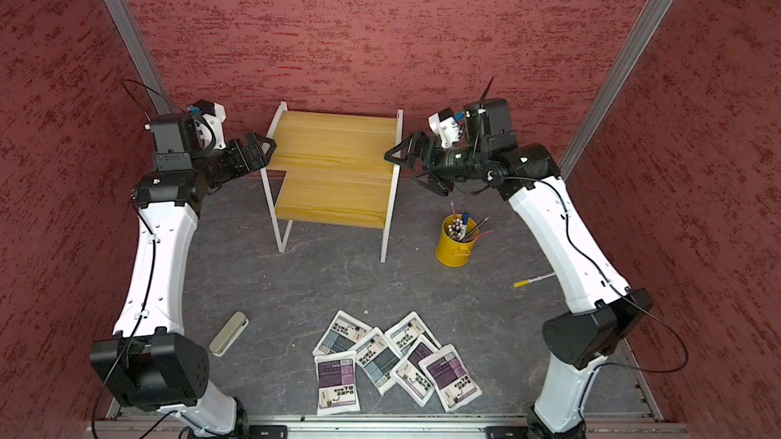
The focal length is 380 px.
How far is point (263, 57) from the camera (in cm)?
94.2
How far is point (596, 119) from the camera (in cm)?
106.6
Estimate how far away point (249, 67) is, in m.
0.97
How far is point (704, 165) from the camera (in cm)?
74.0
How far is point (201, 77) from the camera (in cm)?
98.7
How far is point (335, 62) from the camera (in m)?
0.95
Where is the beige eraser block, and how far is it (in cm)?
(232, 331), 87.2 cm
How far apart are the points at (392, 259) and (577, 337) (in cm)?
58.8
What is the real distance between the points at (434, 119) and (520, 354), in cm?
58.5
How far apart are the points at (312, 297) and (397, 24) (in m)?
0.70
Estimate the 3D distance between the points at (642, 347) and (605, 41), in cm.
74.4
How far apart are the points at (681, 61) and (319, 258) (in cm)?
94.4
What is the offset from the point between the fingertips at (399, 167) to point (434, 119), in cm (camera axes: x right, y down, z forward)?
6.2, -8.8, -3.0
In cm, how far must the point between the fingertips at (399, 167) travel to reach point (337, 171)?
13.9
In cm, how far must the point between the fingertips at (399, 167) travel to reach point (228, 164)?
32.1
